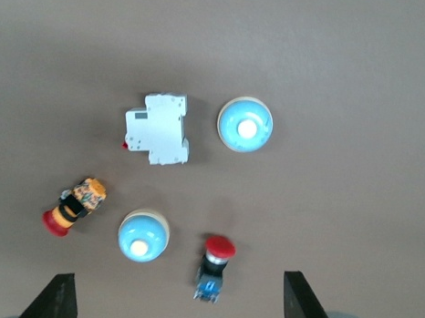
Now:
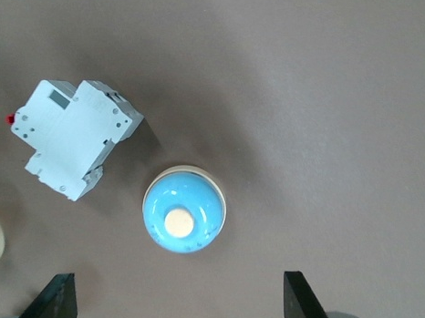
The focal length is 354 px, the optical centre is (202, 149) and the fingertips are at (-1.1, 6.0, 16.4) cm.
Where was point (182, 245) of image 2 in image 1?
[258, 140]
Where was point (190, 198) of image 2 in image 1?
[242, 113]
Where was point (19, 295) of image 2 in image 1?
[195, 243]
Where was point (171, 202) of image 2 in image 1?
[235, 123]
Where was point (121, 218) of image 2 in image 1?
[216, 157]
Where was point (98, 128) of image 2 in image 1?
[171, 114]
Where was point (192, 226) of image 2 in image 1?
[255, 125]
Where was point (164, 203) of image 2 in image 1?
[232, 127]
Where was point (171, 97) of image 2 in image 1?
[192, 72]
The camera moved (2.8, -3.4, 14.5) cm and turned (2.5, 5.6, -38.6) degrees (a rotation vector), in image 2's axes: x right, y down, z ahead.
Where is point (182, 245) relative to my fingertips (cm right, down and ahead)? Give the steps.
In image 1: (258, 140)
Lens distortion: small
Corrected for the turn = (258, 140) rotated by (-2.5, -5.6, 38.6) degrees = (214, 180)
Disparity in y = 180 − 245 = -65 px
Pixels from centre = 180 − 149 = 31 px
Depth = (focal length × move down − pixels from centre × move ahead) / disparity = (354 × (-3.4) − 31 × 14.5) / (-65) = (-1203.6 − 449.5) / (-65) = -1653.1 / (-65) = 25.4 cm
Right of the camera = (x − centre x) × depth / focal length = (182 − 202) × 25.4 / 354 = -1.4 cm
Down from the camera = (y − centre y) × depth / focal length = (245 − 149) × 25.4 / 354 = 6.9 cm
From the fingertips = (right, down, depth) − fingertips = (-1.4, 6.9, 25.4) − (-1.1, 6.0, 16.4) = (-0.3, 0.9, 9.0) cm
Between the fingers? no
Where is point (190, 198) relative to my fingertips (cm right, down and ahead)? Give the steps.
In image 1: (242, 113)
Lens distortion: small
Corrected for the turn = (242, 113) rotated by (-2.5, -5.6, 38.6) degrees = (218, 149)
Disparity in y = 149 − 198 = -49 px
Pixels from centre = 149 − 149 = 0 px
Depth = (focal length × move down − pixels from centre × move ahead) / disparity = (354 × (-3.4) − 0 × 14.5) / (-49) = (-1203.6 − 0) / (-49) = -1203.6 / (-49) = 24.6 cm
Right of the camera = (x − centre x) × depth / focal length = (190 − 202) × 24.6 / 354 = -0.8 cm
Down from the camera = (y − centre y) × depth / focal length = (198 − 149) × 24.6 / 354 = 3.4 cm
From the fingertips = (right, down, depth) − fingertips = (-0.8, 3.4, 24.6) − (-1.1, 6.0, 16.4) = (0.3, -2.6, 8.2) cm
Between the fingers? no
